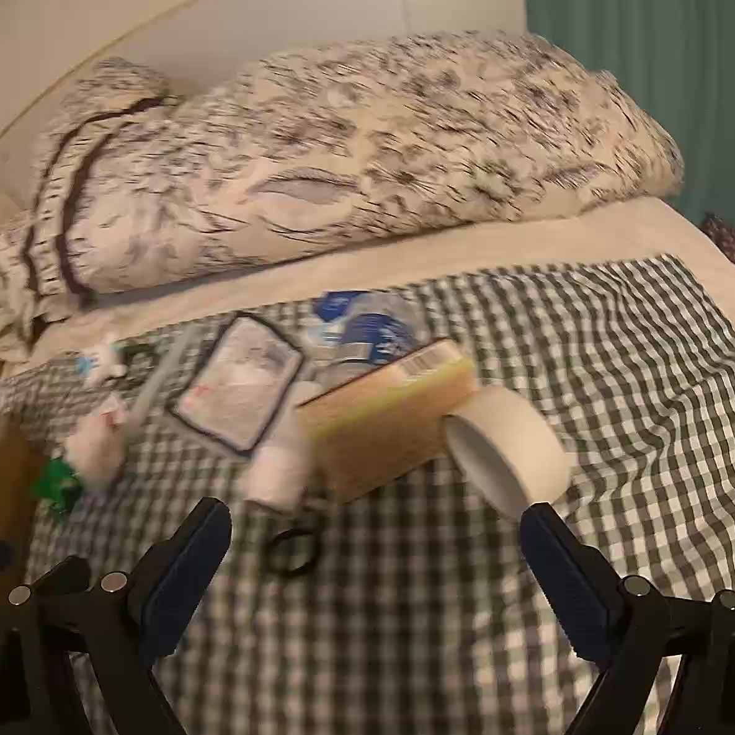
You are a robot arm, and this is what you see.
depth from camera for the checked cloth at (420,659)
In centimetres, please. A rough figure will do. 18 cm
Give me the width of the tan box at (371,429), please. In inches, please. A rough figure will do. 4 in
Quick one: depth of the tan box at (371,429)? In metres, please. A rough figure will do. 0.21 m
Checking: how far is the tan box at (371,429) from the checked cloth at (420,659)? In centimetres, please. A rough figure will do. 14 cm
